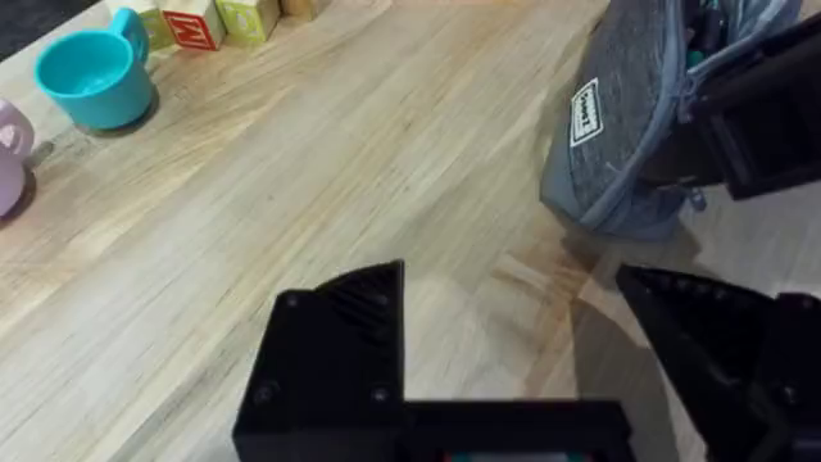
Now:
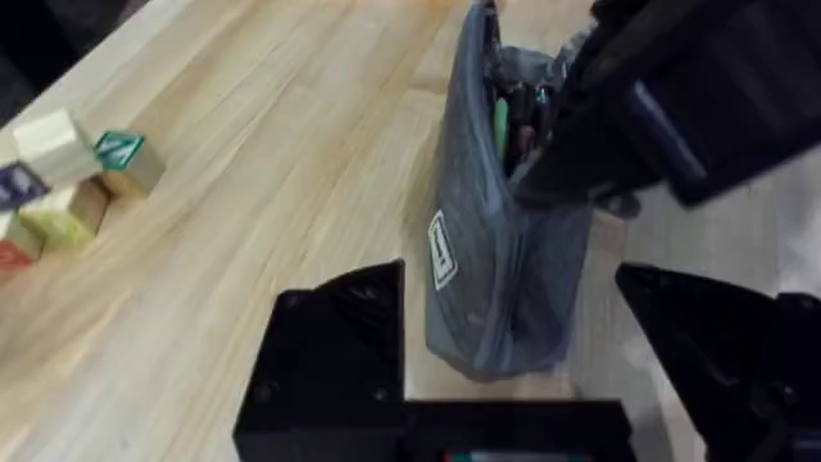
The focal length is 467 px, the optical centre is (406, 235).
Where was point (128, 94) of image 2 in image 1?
out of view
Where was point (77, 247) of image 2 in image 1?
[251, 45]
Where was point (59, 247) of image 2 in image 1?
[236, 42]
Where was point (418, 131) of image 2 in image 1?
[568, 20]
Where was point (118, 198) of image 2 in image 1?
[289, 15]
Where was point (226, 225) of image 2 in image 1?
[377, 58]
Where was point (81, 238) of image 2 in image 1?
[256, 38]
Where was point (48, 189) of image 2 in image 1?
out of view
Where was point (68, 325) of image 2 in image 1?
[237, 103]
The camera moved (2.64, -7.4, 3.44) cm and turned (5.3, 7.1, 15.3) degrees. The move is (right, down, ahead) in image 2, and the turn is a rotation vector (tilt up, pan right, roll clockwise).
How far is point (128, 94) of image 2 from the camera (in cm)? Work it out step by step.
In image 1: out of view, so can't triangulate
Depth by eye: about 37.1 cm
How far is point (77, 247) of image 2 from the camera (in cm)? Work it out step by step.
In image 1: (251, 45)
Lens distortion: small
With the camera's turn undone = (251, 45) rotated by (-5.3, -7.1, -15.3) degrees = (149, 140)
Parallax in y = 140 - 247 = -107 px
Pixels from centre = 140 - 235 = -95 px
Depth = (focal length * move down - pixels from centre * move ahead) / parallax = (467 * (-7.4) - (-95) * 3.44) / (-107) = (-3455.8 - (-326.8)) / (-107) = -3129 / (-107) = 29.2 cm
